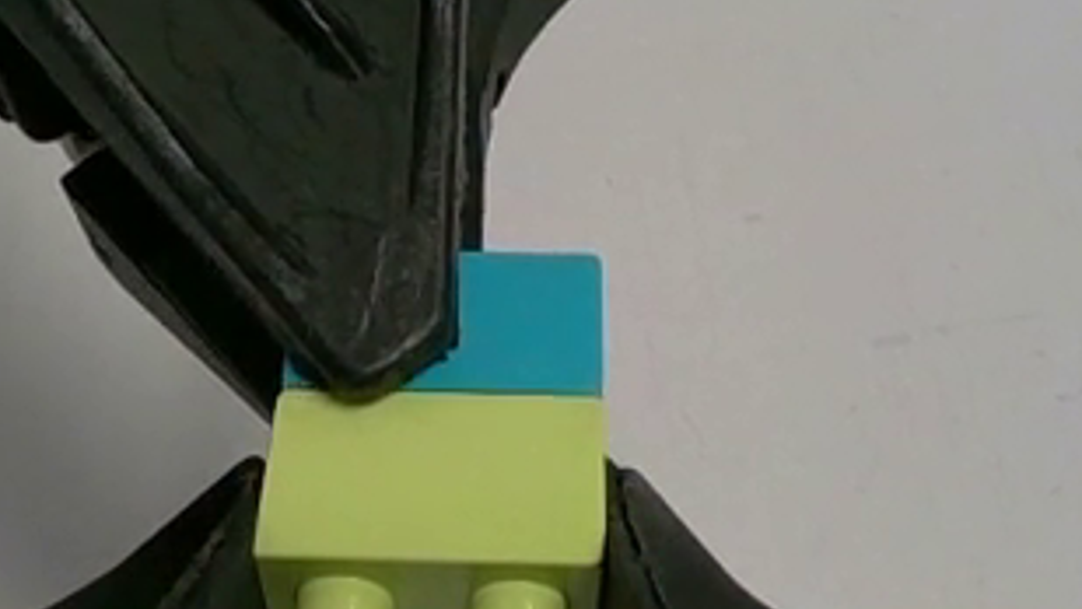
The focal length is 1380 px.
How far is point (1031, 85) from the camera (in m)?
0.53
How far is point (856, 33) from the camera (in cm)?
54.1
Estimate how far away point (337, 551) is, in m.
0.12
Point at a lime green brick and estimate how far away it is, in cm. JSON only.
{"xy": [432, 526], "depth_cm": 12.3}
